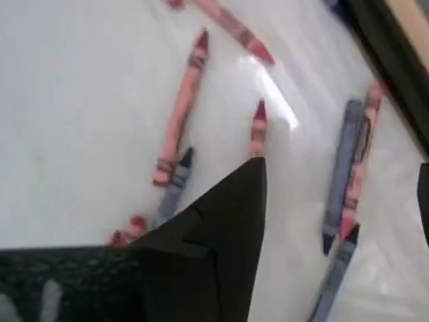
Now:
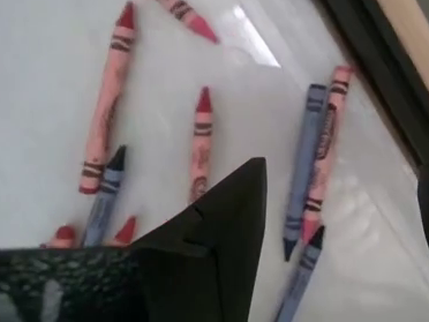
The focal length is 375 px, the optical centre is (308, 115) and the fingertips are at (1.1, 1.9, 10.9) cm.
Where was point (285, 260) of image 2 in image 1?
[324, 254]
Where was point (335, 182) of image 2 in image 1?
[369, 185]
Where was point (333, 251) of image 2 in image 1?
[367, 247]
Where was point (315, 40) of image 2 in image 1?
[353, 66]
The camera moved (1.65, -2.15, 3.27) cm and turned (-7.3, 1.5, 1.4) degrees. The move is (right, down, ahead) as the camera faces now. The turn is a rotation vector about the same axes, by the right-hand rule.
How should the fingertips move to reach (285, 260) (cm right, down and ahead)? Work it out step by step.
In image 1: (324, 254)
Lens distortion: small
Corrected for the turn = (324, 254) rotated by (7.3, -1.5, -1.4) degrees = (316, 201)
Shift in y = 201 − 260 = -59 px
Pixels from centre = 201 − 115 = 86 px
Depth = (focal length × move down − pixels from centre × move ahead) / shift = (375 × (-2.15) − 86 × 3.27) / (-59) = (-806.25 − 281.22) / (-59) = -1087.47 / (-59) = 18.4 cm
Right of the camera = (x − centre x) × depth / focal length = (285 − 308) × 18.4 / 375 = -1.1 cm
Down from the camera = (y − centre y) × depth / focal length = (260 − 115) × 18.4 / 375 = 7.1 cm
From the fingertips = (right, down, depth) − fingertips = (-1.1, 7.1, 18.4) − (1.1, 1.9, 10.9) = (-2.2, 5.2, 7.5) cm
Between the fingers? no
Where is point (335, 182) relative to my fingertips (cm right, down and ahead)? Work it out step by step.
In image 1: (369, 185)
Lens distortion: small
Corrected for the turn = (369, 185) rotated by (7.3, -1.5, -1.4) degrees = (359, 135)
Shift in y = 135 − 182 = -47 px
Pixels from centre = 135 − 115 = 20 px
Depth = (focal length × move down − pixels from centre × move ahead) / shift = (375 × (-2.15) − 20 × 3.27) / (-47) = (-806.25 − 65.4) / (-47) = -871.65 / (-47) = 18.5 cm
Right of the camera = (x − centre x) × depth / focal length = (335 − 308) × 18.5 / 375 = 1.3 cm
Down from the camera = (y − centre y) × depth / focal length = (182 − 115) × 18.5 / 375 = 3.3 cm
From the fingertips = (right, down, depth) − fingertips = (1.3, 3.3, 18.5) − (1.1, 1.9, 10.9) = (0.2, 1.4, 7.6) cm
Between the fingers? no
